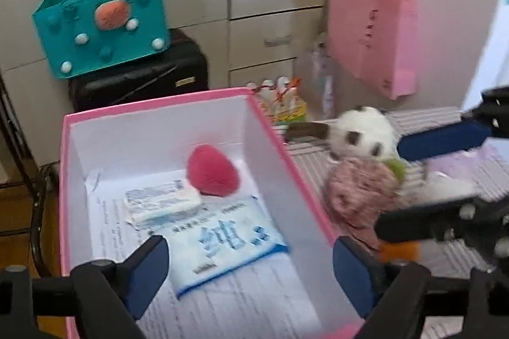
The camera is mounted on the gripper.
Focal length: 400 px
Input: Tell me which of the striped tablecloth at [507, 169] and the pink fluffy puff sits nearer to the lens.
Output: The pink fluffy puff
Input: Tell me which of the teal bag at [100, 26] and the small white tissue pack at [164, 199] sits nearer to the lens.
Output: The small white tissue pack
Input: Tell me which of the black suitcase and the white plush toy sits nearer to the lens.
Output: The white plush toy
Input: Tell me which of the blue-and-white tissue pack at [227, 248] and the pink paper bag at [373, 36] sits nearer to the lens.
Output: The blue-and-white tissue pack
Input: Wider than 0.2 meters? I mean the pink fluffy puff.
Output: No
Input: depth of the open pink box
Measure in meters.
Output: About 0.311 meters
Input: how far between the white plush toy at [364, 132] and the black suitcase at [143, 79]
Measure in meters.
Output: About 0.620 meters
